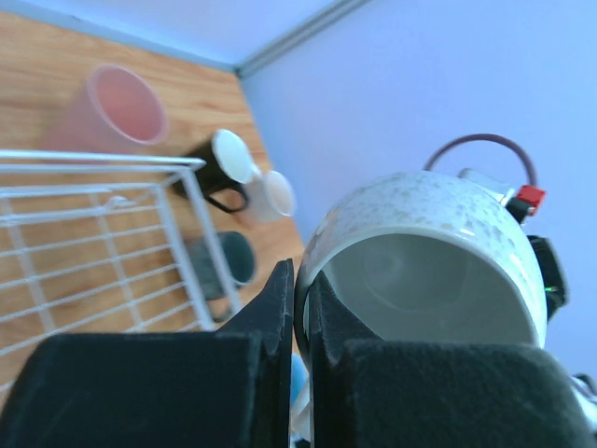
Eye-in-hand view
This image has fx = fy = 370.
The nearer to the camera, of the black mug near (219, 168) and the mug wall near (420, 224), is the mug wall.
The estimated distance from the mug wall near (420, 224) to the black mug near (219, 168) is 17 inches.
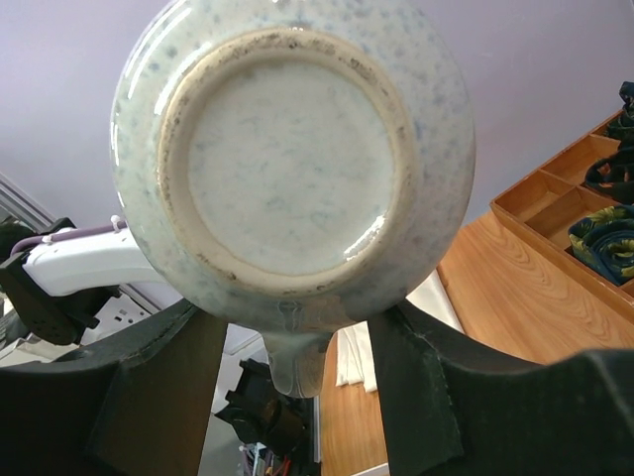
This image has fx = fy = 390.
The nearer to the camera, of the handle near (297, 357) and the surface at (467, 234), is the handle near (297, 357).
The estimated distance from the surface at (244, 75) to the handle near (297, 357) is 3 inches.
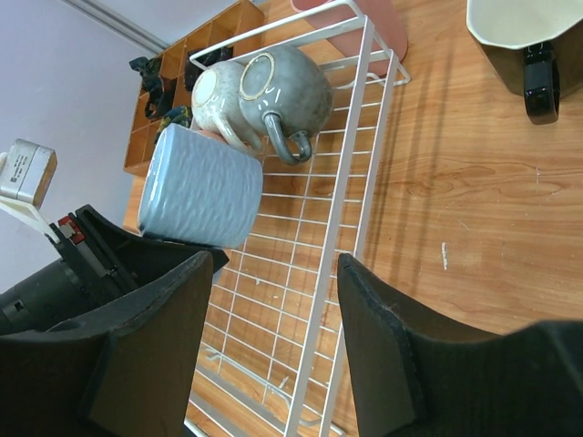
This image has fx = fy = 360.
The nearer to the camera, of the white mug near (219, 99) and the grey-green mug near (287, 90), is the grey-green mug.
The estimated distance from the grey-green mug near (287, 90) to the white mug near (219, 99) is 4 inches.
